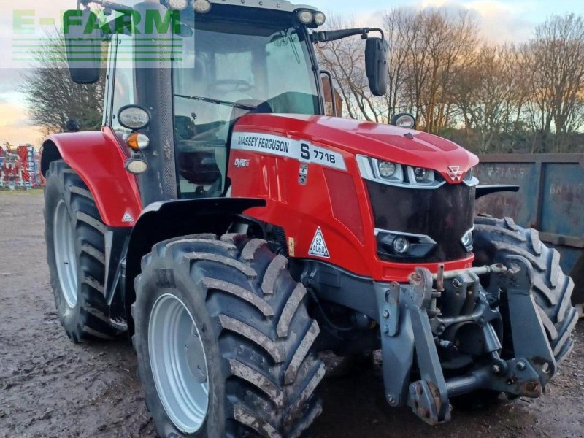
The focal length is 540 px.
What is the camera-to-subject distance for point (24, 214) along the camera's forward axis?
14391 mm

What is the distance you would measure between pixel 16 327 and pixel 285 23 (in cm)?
349

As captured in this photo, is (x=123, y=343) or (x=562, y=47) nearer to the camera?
(x=123, y=343)

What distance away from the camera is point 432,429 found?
302 cm

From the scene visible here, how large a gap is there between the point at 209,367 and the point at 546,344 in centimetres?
156

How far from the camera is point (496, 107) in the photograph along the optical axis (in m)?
18.4

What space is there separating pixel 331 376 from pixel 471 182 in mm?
1681

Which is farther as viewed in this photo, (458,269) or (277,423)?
(458,269)

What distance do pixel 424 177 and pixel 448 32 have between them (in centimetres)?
1906

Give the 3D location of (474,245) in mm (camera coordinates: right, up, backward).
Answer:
(1099, -160, -3266)

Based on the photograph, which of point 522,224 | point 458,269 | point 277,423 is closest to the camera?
point 277,423

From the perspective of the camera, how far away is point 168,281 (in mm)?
2594

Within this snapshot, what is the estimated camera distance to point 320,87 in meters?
3.78

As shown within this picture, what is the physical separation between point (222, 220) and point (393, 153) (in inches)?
43.8

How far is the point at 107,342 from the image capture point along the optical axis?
4.36m

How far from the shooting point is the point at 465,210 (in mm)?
2717

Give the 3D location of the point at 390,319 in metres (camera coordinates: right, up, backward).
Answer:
(0.44, -0.45, -2.41)

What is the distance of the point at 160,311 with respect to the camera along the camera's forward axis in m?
2.86

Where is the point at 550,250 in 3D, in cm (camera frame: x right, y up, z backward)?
(159, -19, -335)

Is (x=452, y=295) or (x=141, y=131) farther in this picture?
(x=141, y=131)

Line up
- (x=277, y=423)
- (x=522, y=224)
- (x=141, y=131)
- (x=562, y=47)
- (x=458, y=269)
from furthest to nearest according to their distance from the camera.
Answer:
(x=562, y=47), (x=522, y=224), (x=141, y=131), (x=458, y=269), (x=277, y=423)

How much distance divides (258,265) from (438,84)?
1761cm

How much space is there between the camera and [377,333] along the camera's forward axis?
9.17 ft
